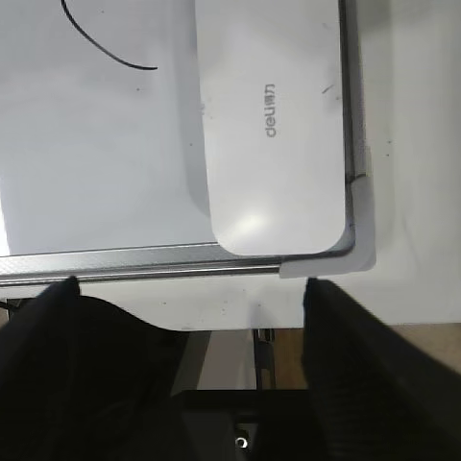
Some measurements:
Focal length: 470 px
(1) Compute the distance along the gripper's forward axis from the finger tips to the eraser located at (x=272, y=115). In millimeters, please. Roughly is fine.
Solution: 103 millimetres.
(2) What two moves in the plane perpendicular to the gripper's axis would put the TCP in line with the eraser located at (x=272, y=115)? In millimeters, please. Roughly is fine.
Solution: Right 39 millimetres, up 27 millimetres.
